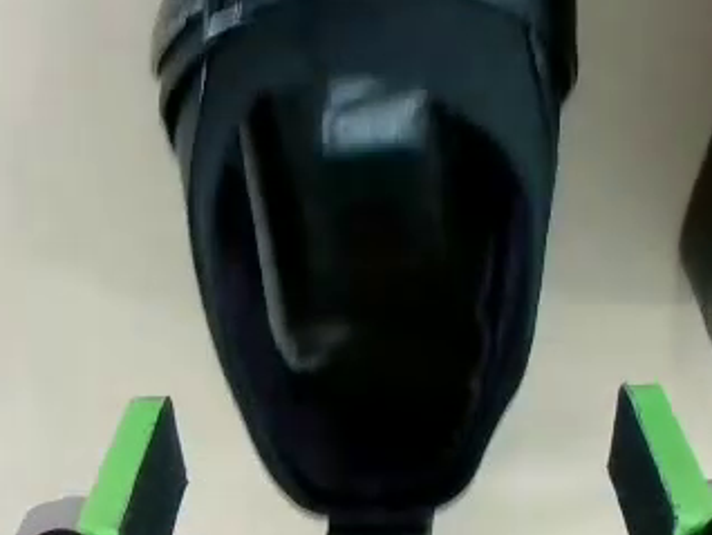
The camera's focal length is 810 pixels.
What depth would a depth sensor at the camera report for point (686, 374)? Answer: 27.8 centimetres.
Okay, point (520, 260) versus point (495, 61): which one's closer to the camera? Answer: Point (495, 61).
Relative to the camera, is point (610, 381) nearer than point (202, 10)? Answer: No.
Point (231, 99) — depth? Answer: 12.9 centimetres.
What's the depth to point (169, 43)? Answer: 14.4 centimetres.
